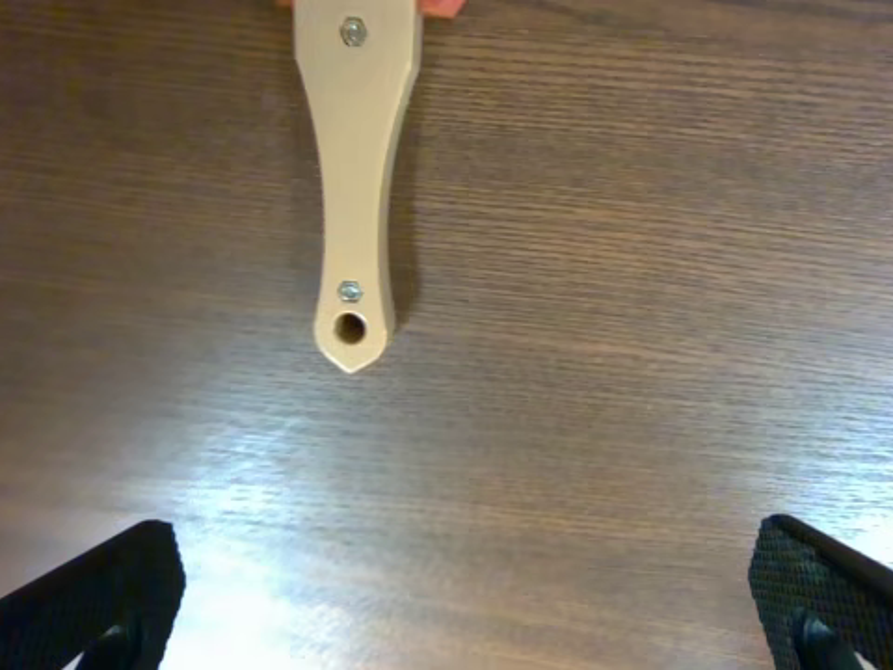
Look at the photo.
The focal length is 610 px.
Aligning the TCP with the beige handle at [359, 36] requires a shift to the left.
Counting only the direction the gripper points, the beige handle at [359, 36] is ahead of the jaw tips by 114 mm.
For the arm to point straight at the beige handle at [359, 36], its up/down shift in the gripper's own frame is 74 mm up.
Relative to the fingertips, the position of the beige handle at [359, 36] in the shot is higher.
